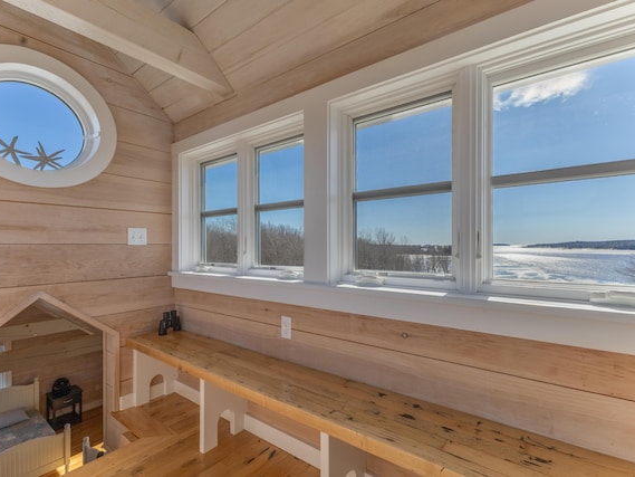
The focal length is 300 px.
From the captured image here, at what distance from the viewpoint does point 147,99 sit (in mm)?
2329

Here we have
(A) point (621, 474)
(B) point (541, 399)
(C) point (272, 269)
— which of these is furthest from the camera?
(C) point (272, 269)

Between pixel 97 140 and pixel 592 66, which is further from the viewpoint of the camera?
pixel 97 140

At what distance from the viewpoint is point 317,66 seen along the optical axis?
5.15ft

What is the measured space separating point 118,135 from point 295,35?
147 cm

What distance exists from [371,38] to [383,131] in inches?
16.0

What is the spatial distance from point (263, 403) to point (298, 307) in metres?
0.49

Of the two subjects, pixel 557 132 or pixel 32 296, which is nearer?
pixel 557 132

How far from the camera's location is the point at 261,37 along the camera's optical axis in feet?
5.23

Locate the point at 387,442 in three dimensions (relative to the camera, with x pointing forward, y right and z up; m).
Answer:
(0.99, 0.23, -0.67)

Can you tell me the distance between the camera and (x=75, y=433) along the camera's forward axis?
2757mm

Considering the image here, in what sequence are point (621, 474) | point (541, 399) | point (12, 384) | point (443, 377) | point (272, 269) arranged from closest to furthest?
point (621, 474), point (541, 399), point (443, 377), point (272, 269), point (12, 384)

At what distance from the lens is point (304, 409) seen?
1.20 m

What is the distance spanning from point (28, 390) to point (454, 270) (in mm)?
3637

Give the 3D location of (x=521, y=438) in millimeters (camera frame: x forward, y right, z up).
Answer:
(997, 682, -667)

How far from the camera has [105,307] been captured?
6.90 feet

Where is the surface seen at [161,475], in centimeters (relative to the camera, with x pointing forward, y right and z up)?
(148, -76, -115)

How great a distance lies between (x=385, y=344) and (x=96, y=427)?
311 centimetres

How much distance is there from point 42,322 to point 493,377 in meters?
3.57

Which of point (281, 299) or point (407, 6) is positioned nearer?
point (407, 6)

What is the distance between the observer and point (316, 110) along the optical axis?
5.13 feet

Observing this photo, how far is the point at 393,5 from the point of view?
49.5 inches

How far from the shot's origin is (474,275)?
119cm
